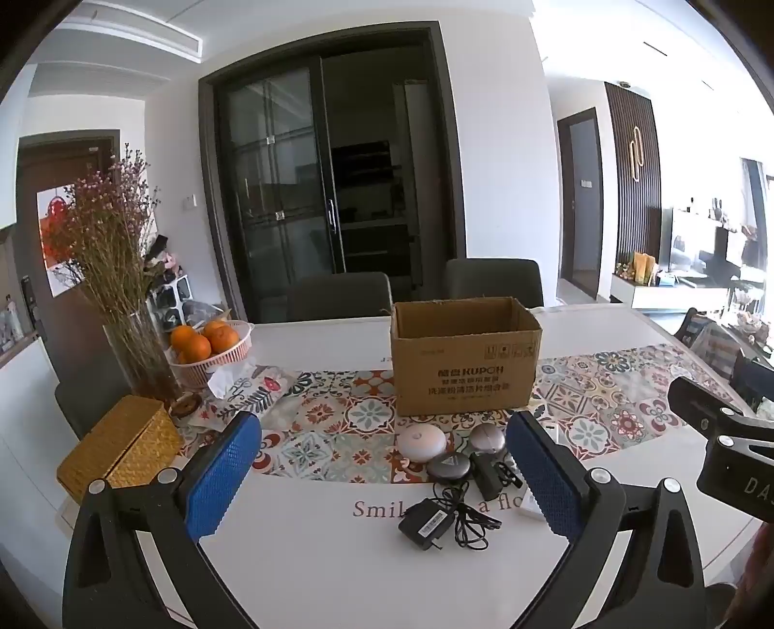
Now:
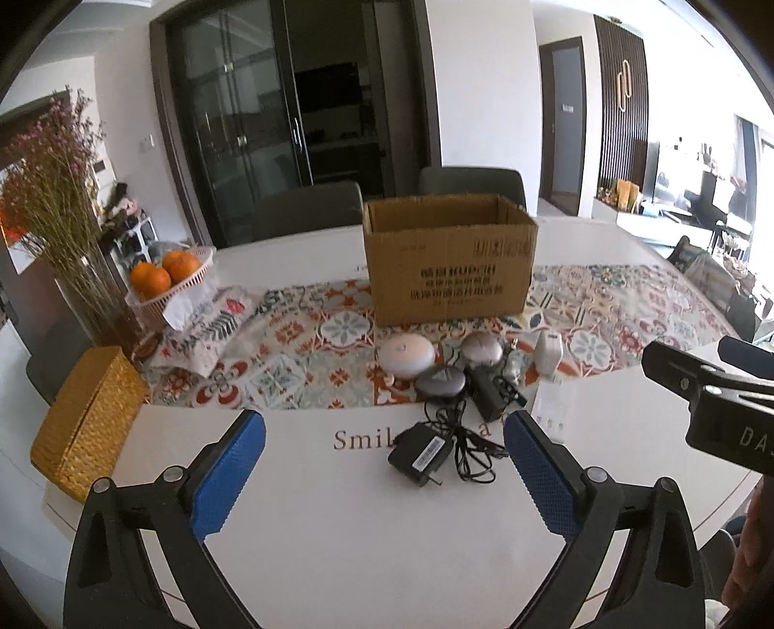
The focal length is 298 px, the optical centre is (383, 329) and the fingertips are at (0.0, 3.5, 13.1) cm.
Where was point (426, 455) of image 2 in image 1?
[430, 524]
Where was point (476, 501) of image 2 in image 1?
[470, 564]
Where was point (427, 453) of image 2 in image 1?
[431, 523]
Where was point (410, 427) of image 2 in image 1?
[419, 502]
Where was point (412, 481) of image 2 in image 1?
[417, 545]
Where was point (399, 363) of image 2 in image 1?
[414, 448]
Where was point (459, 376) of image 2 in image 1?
[465, 462]
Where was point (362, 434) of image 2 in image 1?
[378, 505]
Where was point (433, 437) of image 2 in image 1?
[438, 510]
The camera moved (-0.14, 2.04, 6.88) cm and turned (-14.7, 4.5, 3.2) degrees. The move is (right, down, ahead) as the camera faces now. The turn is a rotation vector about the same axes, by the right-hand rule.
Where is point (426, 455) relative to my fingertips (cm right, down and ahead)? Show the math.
Same point in image 1: (430, 524)
Lens distortion: too large to triangulate
Depth ≈ 26.0 cm
Right of the camera ≈ 4.0 cm
Down from the camera ≈ 11.9 cm
From the fingertips = (right, down, depth) - fingertips = (4.0, 11.9, 26.0) - (0.0, 3.5, 13.1) = (4.0, 8.4, 12.9) cm
Between the fingers? no
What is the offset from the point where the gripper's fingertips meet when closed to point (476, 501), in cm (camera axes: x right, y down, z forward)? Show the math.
Same point in image 1: (470, 564)
Lens distortion: too large to triangulate
Depth ≈ 24.5 cm
Right of the camera ≈ 9.0 cm
Down from the camera ≈ 16.7 cm
From the fingertips = (right, down, depth) - fingertips = (9.0, 16.7, 24.5) - (0.0, 3.5, 13.1) = (9.0, 13.2, 11.4) cm
Between the fingers? no
